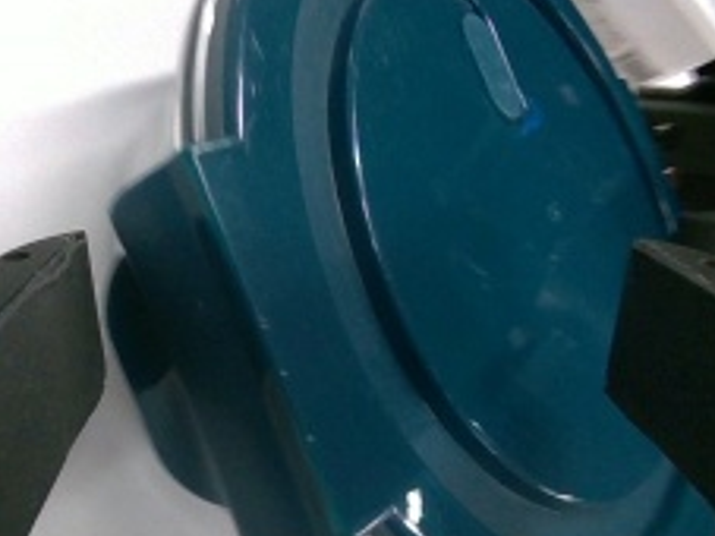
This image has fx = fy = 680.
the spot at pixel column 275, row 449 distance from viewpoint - 8 cm
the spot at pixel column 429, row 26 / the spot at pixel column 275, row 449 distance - 7 cm
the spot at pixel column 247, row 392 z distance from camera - 8 cm
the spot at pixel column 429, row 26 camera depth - 11 cm
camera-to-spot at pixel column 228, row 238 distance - 7 cm
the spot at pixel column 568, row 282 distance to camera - 12 cm
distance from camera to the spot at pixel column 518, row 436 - 11 cm
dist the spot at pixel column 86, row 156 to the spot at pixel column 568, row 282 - 10 cm
